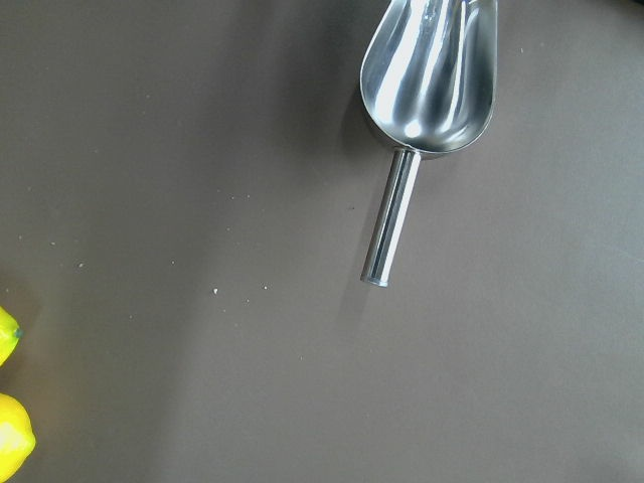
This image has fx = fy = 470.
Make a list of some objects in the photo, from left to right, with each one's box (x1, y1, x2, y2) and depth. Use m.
yellow lemon: [0, 393, 36, 483], 0.297 m
yellow lemon: [0, 307, 23, 365], 0.305 m
metal scoop: [360, 0, 498, 287], 0.335 m

